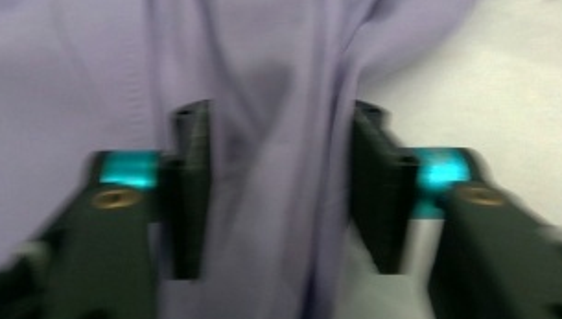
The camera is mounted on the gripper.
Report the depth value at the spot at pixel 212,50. Around 0.114 metres.
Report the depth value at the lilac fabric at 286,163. Around 0.094 metres.
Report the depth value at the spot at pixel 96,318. Around 0.048 metres.
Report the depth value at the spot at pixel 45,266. Around 0.059 metres.
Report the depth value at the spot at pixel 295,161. Around 0.094 metres.
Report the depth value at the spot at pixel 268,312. Around 0.083 metres.
